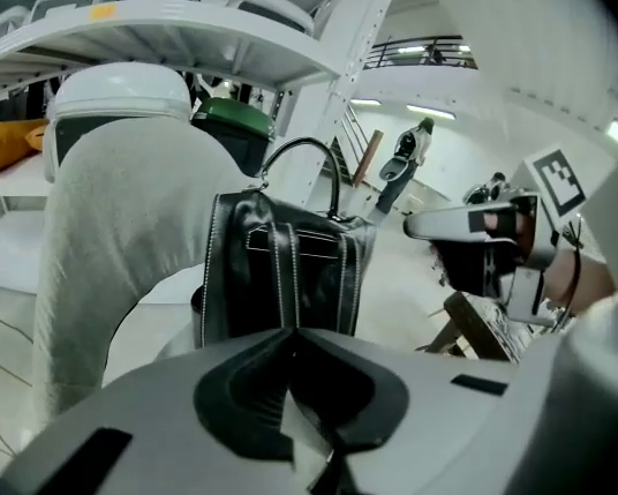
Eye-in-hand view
What's the depth to the spot at pixel <257, 173> in centimeters? Format: JSON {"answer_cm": 60.8}
Okay, how far behind the spot at pixel <200, 205> does the spot at pixel <322, 126> sit in centimeters? Format: JSON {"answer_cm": 13.1}
Check the photo: how much farther is the spot at pixel <280, 87> than the spot at pixel <175, 215> in centimeters? Format: JSON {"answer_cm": 41.8}
Which sits closer to the camera, the spot at pixel <423, 217> or the spot at pixel <217, 167>, in this frame? Format: JSON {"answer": "spot at pixel <423, 217>"}
